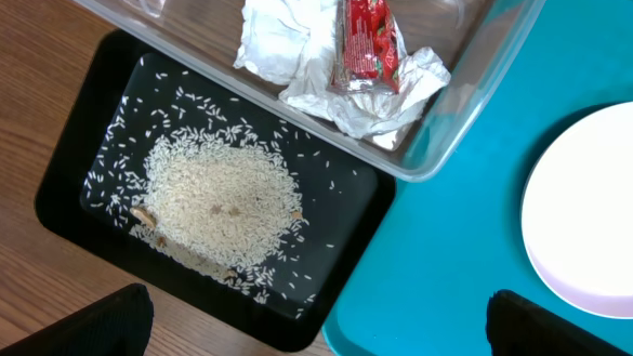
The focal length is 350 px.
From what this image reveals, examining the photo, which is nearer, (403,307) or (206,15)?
(206,15)

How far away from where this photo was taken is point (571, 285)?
12.57 inches

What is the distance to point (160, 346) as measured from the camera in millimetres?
354

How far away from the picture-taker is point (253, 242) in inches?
13.05

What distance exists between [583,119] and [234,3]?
321 mm

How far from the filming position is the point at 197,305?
0.318 meters

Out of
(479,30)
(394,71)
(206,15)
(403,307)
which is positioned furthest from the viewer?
(403,307)

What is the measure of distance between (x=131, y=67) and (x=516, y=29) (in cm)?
31.1

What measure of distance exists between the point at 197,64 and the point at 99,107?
13.6 cm

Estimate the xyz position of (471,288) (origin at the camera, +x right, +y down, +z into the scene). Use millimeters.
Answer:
(146, 104, 327)

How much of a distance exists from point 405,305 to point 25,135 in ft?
1.308

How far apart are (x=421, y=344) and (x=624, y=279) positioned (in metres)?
0.196

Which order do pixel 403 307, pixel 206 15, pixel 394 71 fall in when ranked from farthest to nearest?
1. pixel 403 307
2. pixel 206 15
3. pixel 394 71

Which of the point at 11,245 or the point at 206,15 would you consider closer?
the point at 206,15

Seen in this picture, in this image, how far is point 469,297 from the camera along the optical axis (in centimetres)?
32.8

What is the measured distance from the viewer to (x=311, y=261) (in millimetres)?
332

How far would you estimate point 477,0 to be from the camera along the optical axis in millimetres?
300

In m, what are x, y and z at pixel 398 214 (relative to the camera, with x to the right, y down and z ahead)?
(0.076, 0.034, 0.324)

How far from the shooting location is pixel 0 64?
0.332 meters

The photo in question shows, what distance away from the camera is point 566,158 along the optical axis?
0.306 metres

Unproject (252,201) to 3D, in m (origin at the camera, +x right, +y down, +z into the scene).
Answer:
(-0.059, 0.022, 0.326)

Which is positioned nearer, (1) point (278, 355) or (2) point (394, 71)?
(2) point (394, 71)

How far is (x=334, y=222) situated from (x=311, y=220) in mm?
22
